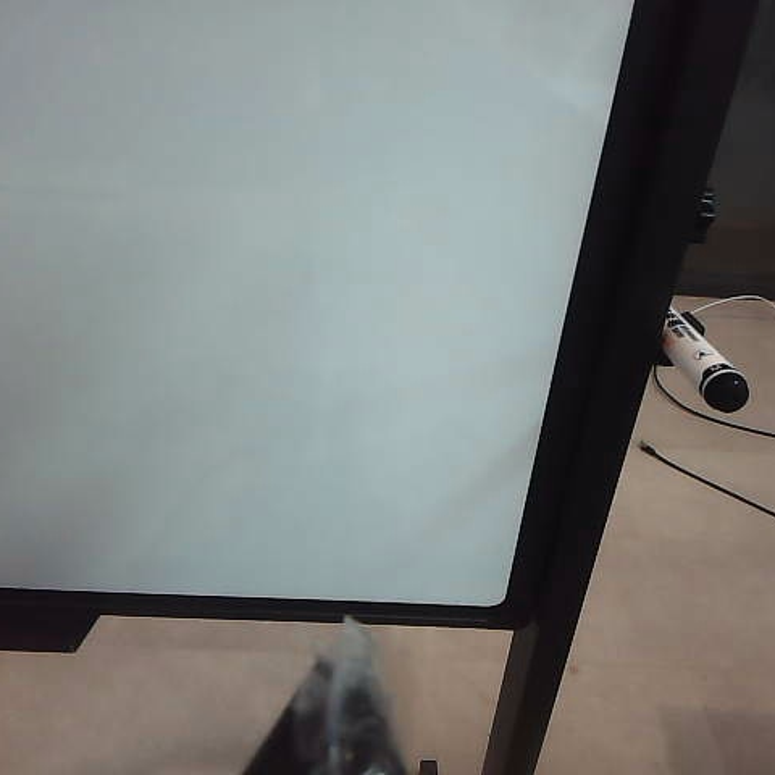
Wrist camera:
fingertips → the whiteboard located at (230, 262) (centimetres) ... 21.3
